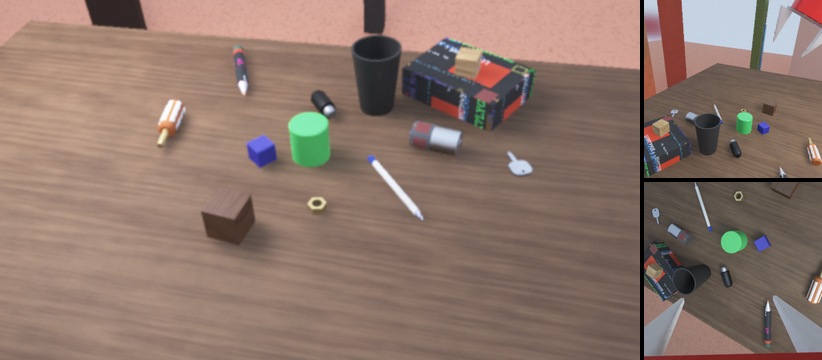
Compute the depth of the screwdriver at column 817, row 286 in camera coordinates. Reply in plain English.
About 0.357 meters.
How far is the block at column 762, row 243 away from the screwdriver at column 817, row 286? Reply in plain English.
I get 0.147 meters.
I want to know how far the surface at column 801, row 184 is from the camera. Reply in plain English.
About 0.345 meters.
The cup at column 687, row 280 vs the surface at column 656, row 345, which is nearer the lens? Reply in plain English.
Closer: the surface at column 656, row 345
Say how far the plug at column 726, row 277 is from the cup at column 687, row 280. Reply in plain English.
Roughly 0.106 meters.
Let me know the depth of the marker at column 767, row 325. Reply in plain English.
The depth is 0.427 meters.
